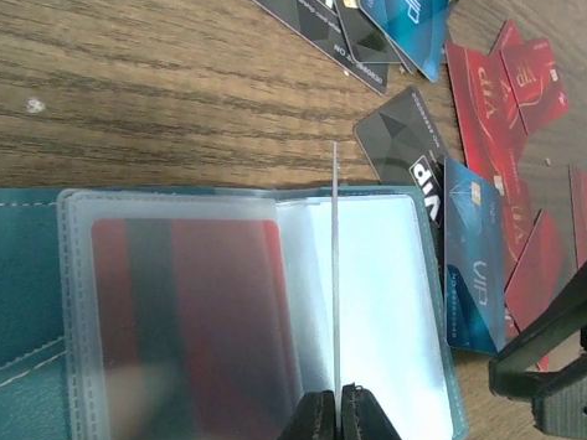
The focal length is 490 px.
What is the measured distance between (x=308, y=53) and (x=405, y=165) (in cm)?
6.1

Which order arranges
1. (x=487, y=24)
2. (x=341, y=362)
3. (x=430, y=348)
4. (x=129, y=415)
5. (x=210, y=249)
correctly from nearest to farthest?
(x=129, y=415) → (x=210, y=249) → (x=341, y=362) → (x=430, y=348) → (x=487, y=24)

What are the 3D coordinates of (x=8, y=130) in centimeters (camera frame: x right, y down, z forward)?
(-6.3, -2.0, 11.4)

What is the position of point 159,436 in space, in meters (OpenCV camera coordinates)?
(-0.028, 0.046, 0.103)

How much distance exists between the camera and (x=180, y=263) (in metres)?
0.114

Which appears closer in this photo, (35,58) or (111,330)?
(111,330)

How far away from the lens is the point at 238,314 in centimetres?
12.3

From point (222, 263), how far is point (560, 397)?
0.385 ft

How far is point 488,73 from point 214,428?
238mm

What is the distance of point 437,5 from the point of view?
0.242m

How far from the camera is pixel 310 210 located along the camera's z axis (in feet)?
0.486

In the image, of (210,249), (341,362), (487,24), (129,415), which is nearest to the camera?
(129,415)

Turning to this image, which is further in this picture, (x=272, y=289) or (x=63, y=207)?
(x=272, y=289)

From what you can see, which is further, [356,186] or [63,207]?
[356,186]

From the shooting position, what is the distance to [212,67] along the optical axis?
0.501ft

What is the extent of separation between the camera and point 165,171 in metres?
0.136

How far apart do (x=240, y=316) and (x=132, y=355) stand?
2.9 centimetres

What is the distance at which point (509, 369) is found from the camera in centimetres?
17.5

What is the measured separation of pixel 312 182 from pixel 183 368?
8.1 centimetres

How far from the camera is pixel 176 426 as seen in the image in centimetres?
10.6

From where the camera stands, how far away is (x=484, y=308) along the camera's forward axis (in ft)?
0.716

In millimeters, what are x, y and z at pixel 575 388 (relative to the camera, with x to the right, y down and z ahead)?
(92, 55, 148)
